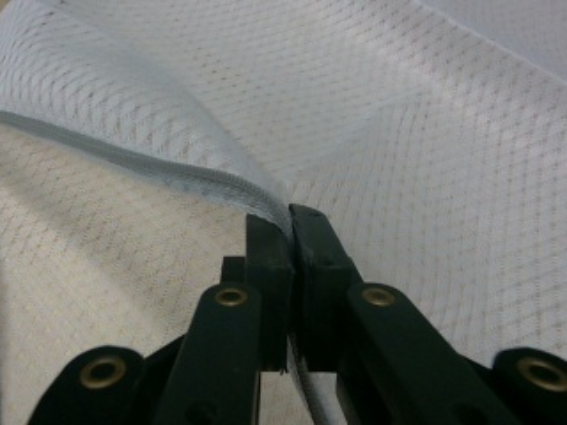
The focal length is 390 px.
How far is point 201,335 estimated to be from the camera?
0.06 meters

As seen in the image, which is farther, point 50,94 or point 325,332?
point 50,94

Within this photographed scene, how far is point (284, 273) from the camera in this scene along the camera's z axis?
7.8cm

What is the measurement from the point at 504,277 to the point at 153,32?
0.757ft

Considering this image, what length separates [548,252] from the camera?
18.9cm

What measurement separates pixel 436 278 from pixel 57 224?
0.18 metres

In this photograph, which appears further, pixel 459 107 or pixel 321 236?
pixel 459 107

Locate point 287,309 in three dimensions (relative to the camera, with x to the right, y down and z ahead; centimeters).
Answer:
(0.1, 2.0, 7.9)

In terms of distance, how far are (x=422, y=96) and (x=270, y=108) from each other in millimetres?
84

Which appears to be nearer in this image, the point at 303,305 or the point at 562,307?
the point at 303,305

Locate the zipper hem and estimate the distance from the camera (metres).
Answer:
[140, 160], 0.165 metres

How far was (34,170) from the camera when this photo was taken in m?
0.18

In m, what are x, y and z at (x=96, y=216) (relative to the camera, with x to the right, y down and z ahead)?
(-0.087, 0.002, 0.172)

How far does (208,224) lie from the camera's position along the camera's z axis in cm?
17.6

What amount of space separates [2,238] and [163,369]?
0.15 meters

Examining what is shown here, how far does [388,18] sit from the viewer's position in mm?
221

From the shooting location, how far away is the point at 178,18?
0.23 m

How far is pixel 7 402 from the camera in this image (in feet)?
0.47
